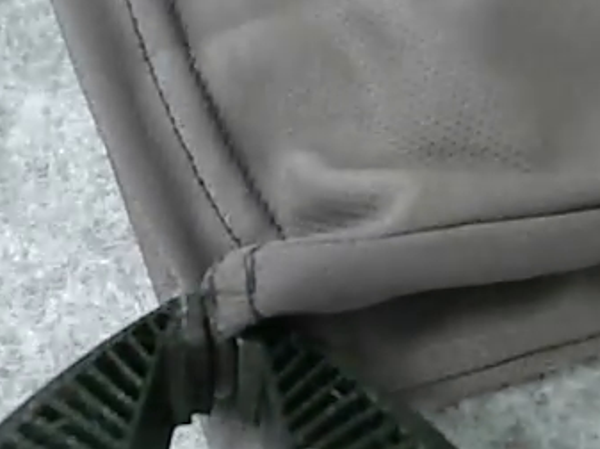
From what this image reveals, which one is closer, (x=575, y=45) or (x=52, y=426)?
(x=52, y=426)

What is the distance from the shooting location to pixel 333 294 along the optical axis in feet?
0.389

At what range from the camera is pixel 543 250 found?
113 millimetres

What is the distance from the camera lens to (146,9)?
0.439 feet

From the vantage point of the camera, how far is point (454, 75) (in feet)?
0.393

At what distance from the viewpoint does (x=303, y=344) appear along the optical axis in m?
0.117

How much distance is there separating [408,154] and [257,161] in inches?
0.96

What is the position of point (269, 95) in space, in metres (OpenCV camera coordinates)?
(-0.005, -0.021, 0.129)

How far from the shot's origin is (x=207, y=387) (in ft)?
0.398

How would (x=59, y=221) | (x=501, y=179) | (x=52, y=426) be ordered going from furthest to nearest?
(x=59, y=221), (x=501, y=179), (x=52, y=426)

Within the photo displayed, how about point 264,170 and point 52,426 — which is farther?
point 264,170

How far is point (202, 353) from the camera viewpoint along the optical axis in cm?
11.9

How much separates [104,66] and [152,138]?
1.5cm

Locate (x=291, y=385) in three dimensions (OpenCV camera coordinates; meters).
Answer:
(-0.001, 0.022, 0.111)

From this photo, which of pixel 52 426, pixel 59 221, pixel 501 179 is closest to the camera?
pixel 52 426

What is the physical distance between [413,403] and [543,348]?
2.1cm

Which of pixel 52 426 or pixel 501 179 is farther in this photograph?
pixel 501 179

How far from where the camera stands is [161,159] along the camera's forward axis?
0.132 metres

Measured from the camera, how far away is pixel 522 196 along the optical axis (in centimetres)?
11.5

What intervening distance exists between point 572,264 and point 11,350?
99 mm

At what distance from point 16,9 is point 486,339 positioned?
10.3 cm

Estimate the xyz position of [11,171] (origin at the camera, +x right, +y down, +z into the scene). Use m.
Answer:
(-0.054, -0.010, 0.150)
